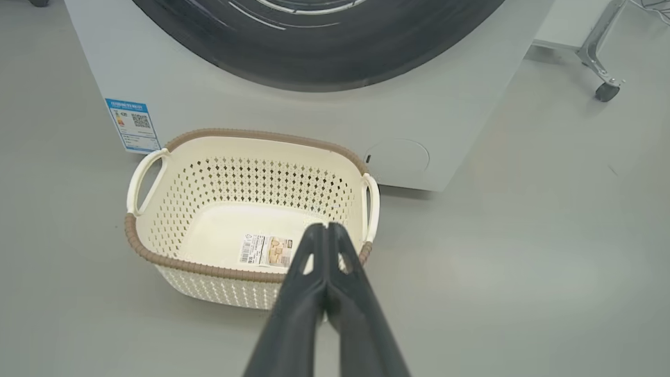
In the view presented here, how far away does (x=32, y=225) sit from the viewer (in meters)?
0.508

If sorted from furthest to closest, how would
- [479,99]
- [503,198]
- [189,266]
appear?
[503,198] > [479,99] > [189,266]

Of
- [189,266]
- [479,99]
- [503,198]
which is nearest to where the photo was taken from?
[189,266]

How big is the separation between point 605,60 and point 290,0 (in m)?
1.324

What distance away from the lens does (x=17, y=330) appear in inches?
16.19

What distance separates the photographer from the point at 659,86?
1.132m

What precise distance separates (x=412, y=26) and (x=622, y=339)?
1.851 feet

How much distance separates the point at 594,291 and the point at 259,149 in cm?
59.8

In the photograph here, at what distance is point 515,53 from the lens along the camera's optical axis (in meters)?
0.420

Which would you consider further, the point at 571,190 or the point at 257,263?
the point at 571,190

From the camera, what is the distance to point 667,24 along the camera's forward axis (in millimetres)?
1613

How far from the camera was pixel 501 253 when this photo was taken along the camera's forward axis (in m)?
0.595

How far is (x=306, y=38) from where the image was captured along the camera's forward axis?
0.385 m

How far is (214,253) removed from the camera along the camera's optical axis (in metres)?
0.515

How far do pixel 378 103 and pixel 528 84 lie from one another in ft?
2.445

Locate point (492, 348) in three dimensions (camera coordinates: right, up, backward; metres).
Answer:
(0.222, -0.227, -0.488)

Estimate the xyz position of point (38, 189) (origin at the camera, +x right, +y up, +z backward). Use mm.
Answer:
(-507, -2, -551)

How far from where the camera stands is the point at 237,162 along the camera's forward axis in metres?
0.524

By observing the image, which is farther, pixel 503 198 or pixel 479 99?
pixel 503 198

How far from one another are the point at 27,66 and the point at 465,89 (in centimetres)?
98.0

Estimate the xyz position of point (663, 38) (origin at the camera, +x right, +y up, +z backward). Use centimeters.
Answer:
(146.0, 66.7, -147.3)

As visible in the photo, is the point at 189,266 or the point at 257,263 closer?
the point at 189,266

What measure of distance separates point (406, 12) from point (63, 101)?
74.8cm
